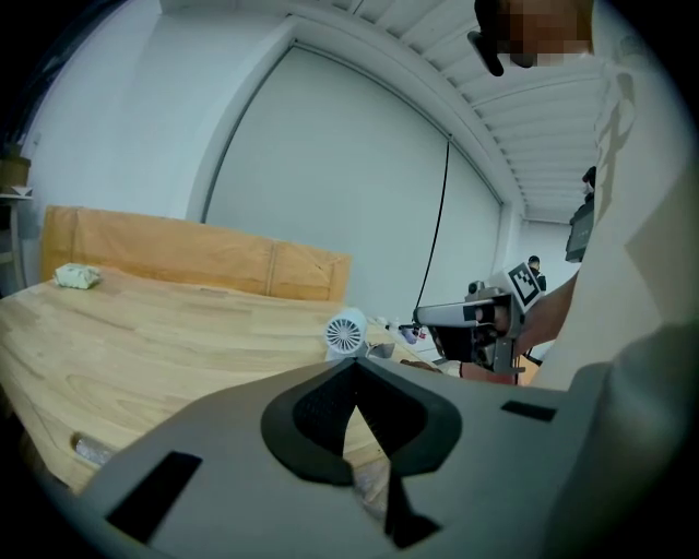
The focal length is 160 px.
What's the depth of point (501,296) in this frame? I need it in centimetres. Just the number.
17.3
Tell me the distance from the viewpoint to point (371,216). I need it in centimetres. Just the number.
112.2
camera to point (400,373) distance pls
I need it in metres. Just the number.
0.083
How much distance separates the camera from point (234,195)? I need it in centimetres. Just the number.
72.0
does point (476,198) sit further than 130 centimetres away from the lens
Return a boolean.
true
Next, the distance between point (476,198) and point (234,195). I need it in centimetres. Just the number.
265.3
